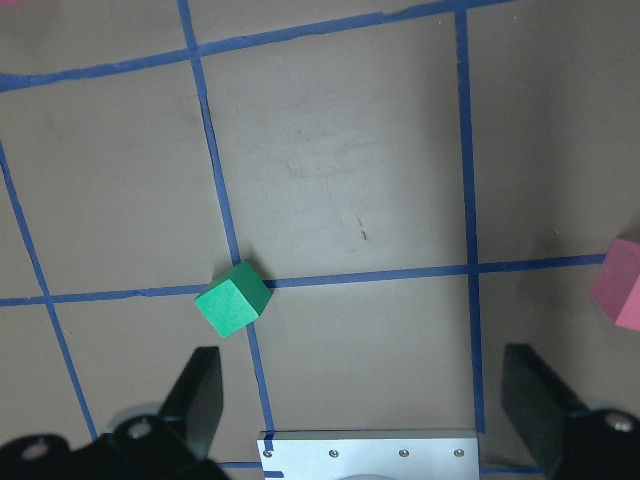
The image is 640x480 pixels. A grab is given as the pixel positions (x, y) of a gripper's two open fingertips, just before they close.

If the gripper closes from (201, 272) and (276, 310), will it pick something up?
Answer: Yes

